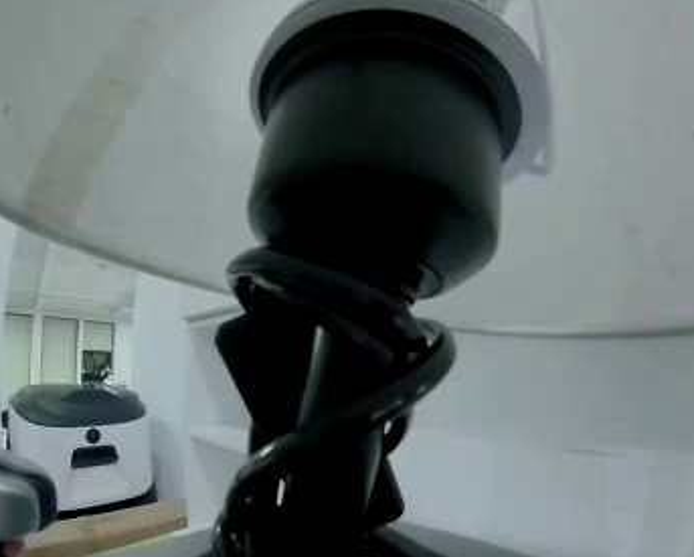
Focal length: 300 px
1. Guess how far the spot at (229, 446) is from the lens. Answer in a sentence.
The z-distance from the camera to the spot at (229, 446) is 48.1 centimetres.
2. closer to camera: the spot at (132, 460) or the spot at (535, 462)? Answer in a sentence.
Weighing the spot at (132, 460) against the spot at (535, 462) for camera distance, the nearer is the spot at (535, 462).
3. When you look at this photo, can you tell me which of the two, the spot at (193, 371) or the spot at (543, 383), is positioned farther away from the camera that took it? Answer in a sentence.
Between the spot at (193, 371) and the spot at (543, 383), the more distant from the lens is the spot at (193, 371).
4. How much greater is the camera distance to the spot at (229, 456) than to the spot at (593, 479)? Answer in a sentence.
The range offset of the spot at (229, 456) beyond the spot at (593, 479) is 28.4 centimetres.
